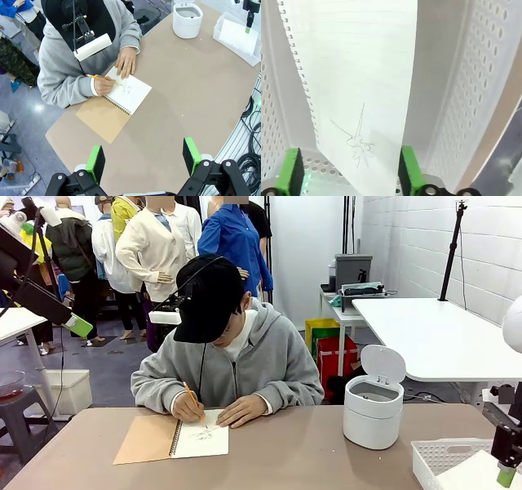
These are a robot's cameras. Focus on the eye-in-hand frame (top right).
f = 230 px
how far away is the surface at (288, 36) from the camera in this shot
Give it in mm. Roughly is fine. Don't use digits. One hundred ninety-nine millimetres
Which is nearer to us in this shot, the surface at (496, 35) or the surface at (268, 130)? The surface at (496, 35)
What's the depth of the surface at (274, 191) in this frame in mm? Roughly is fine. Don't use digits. Ninety-one millimetres
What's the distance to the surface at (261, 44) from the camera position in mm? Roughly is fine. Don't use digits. One hundred ninety-nine millimetres
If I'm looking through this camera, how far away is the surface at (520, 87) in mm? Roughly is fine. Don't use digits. Two hundred fourteen millimetres
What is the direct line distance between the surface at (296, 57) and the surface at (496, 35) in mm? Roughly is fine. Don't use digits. One hundred seventy-seven millimetres
